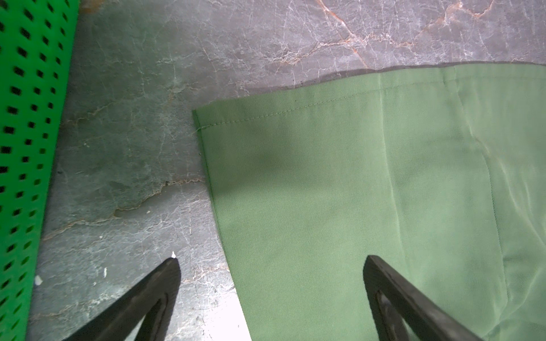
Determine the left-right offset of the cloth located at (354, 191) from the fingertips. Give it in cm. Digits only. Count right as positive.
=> 6.8
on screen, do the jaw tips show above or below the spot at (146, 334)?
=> above
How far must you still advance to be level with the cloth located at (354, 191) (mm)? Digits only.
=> 70
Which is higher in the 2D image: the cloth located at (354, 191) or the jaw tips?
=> the cloth located at (354, 191)
